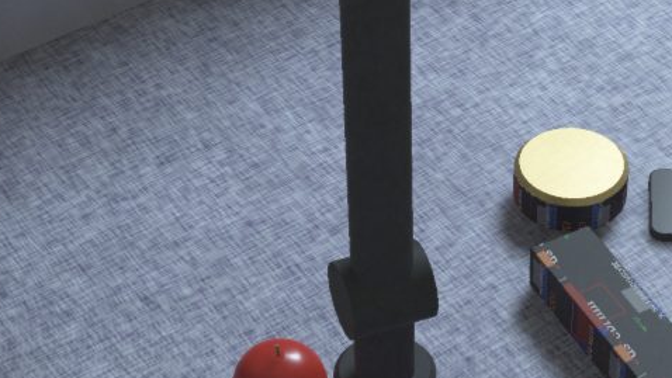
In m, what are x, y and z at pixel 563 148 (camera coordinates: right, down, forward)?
(0.169, -0.030, 1.536)

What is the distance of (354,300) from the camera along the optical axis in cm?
129.9

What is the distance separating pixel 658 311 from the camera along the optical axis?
1.41 metres

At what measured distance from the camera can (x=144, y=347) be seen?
1451mm

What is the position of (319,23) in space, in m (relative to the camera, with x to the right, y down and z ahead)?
(-0.013, -0.137, 1.711)

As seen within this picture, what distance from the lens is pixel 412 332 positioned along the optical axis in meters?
1.35

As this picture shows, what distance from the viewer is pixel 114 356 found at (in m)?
1.45

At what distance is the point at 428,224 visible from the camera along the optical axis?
1532 millimetres

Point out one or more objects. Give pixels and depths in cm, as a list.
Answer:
- box [637, 349]: 138.4 cm
- can [570, 180]: 151.0 cm

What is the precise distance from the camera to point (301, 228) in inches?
60.36

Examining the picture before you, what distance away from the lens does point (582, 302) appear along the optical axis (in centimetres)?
141.7
